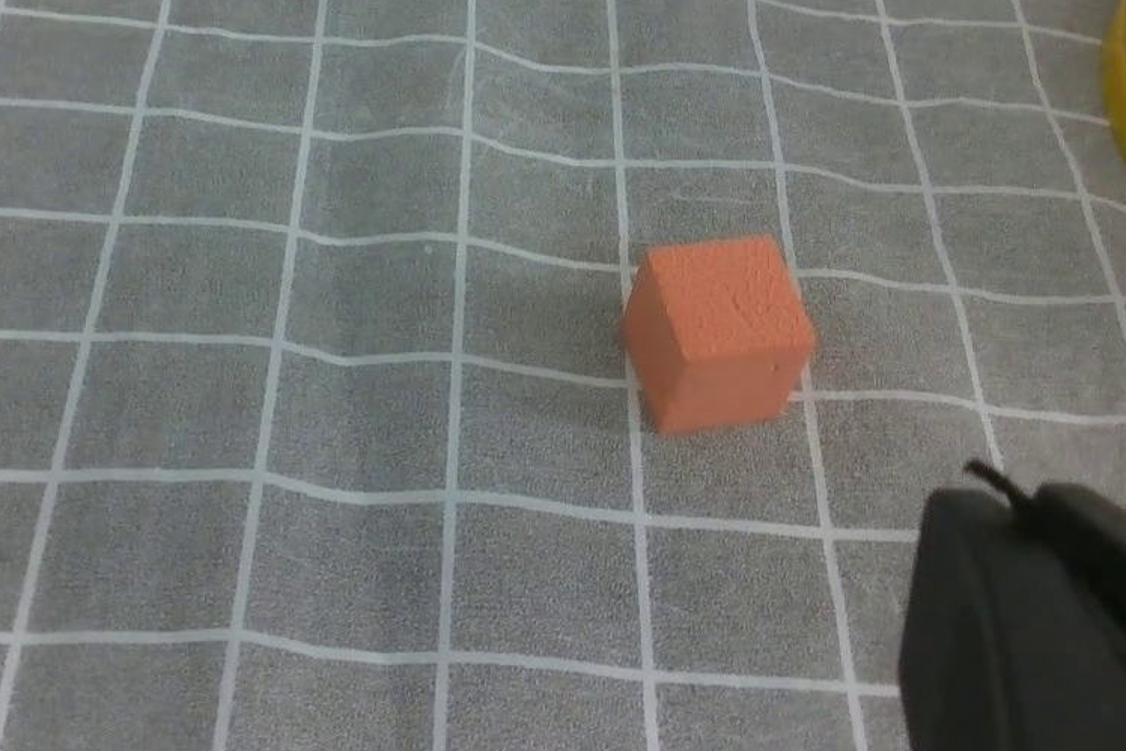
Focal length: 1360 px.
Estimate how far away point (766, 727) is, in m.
0.310
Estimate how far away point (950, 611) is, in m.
0.105
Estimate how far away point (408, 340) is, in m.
0.360
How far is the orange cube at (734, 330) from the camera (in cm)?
35.5
